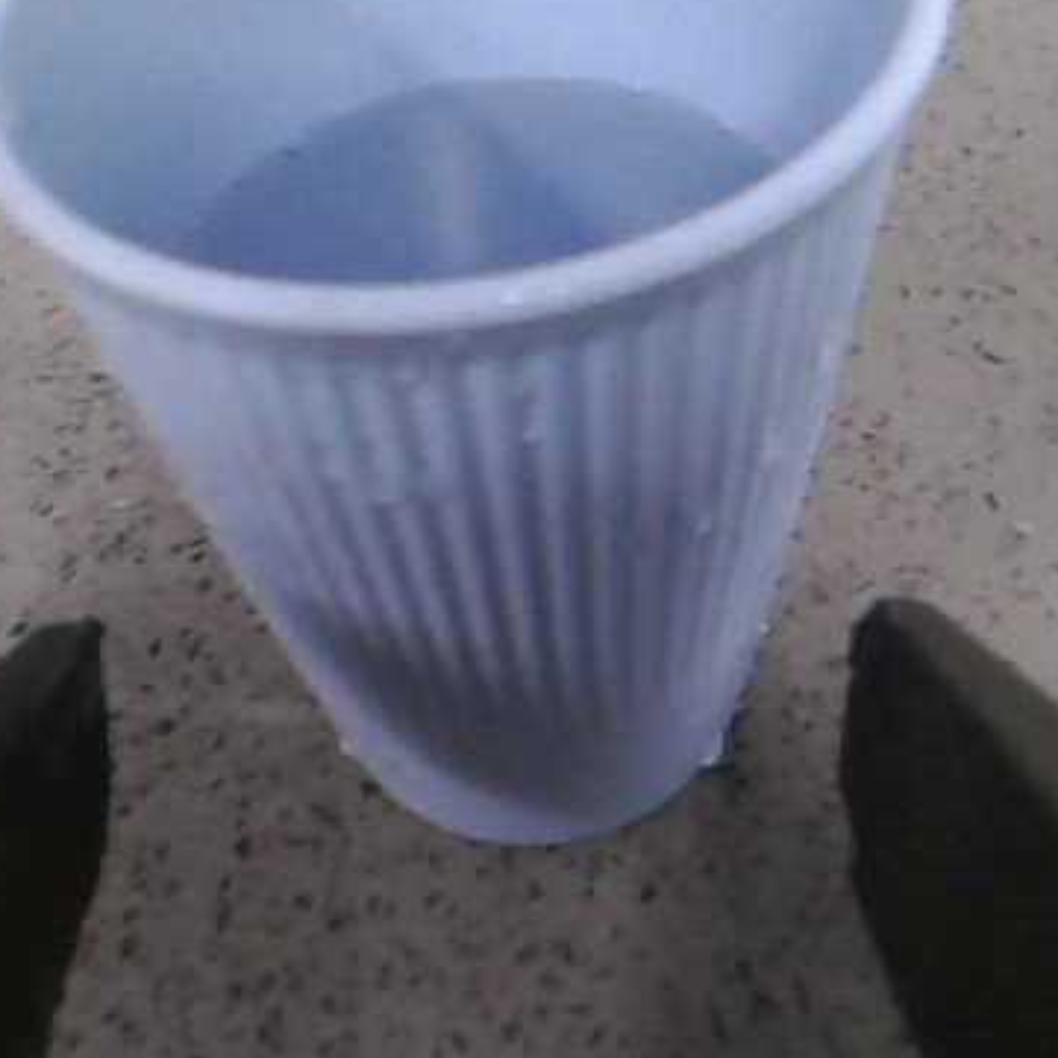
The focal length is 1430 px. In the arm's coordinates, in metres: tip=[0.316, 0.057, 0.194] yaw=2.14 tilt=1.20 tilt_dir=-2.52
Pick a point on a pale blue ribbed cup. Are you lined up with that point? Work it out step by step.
Pale blue ribbed cup: at (498, 495)
Spot straight below the gripper: (584, 1048)
Gap right in the picture: about 0.003 m
Gap up in the picture: about 0.009 m
Picture right, in the arm's axes = (cos(yaw), sin(yaw)) = (cos(2.14), sin(2.14)) = (-0.539, 0.842)
Picture up, in the arm's axes = (-sin(yaw), cos(yaw)) = (-0.842, -0.539)
Move = gap right * picture right + gap up * picture up = 0.003 * (-0.539, 0.842) + 0.009 * (-0.842, -0.539) = (-0.009, -0.002) m
New position = tip + move = (0.316, 0.057) + (-0.009, -0.002) = (0.307, 0.055) m
Distance to move = sqrt((-0.009)^2 + (-0.002)^2) = 0.009 m
Lined up (within 0.02 m)? 0.009 < 0.02, so yes
